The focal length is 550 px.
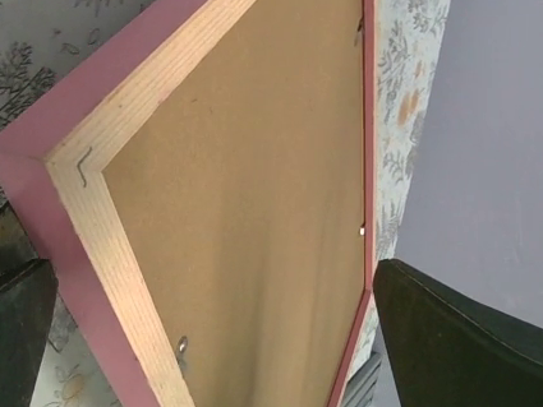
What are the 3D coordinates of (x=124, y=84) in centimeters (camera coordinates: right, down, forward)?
(-3.9, -3.2, 14.3)

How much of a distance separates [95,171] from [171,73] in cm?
4.5

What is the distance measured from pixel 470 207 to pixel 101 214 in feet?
2.323

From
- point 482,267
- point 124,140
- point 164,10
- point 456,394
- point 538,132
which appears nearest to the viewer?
point 456,394

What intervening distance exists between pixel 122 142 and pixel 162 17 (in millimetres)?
51

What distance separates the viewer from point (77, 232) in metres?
0.131

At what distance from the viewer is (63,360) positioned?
231 millimetres

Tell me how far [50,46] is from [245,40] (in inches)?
2.94

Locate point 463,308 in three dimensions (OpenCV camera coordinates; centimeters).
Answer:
(3.6, 2.0, 10.7)

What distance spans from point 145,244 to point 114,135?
40mm

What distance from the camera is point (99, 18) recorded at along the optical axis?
20.2cm

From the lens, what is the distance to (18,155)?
120 millimetres

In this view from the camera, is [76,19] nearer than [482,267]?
Yes

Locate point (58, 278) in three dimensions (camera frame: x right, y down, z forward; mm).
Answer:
(-59, 21, 146)

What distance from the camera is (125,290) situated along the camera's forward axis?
0.156 meters

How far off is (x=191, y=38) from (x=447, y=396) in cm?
12.5

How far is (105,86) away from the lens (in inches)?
5.55

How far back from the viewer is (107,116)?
0.452 feet

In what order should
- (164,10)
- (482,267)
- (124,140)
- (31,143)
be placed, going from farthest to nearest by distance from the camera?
(482,267) > (164,10) > (124,140) > (31,143)

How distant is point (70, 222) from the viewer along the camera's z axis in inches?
5.10

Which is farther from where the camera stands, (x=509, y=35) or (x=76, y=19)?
(x=509, y=35)

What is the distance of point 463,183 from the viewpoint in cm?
77.5

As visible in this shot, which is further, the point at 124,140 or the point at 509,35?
the point at 509,35
